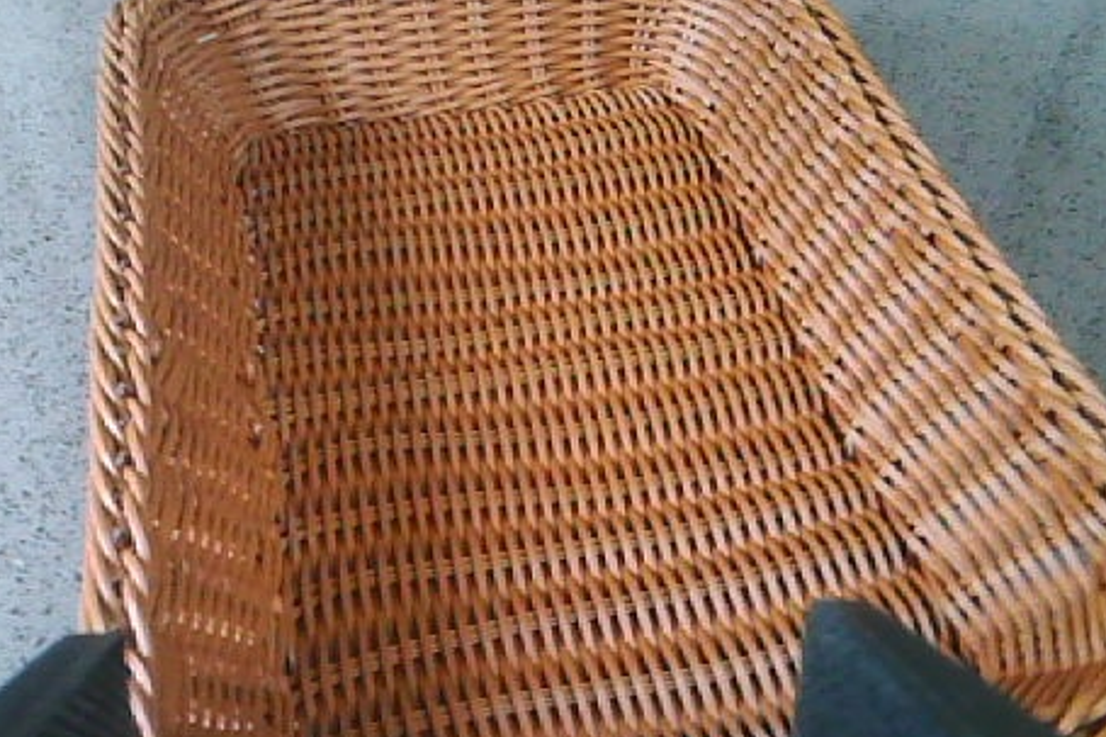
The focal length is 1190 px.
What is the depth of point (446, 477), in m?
0.34
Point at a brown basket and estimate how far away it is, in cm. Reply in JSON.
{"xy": [560, 332], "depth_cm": 37.7}
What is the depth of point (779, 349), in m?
0.37
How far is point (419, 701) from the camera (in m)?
0.29
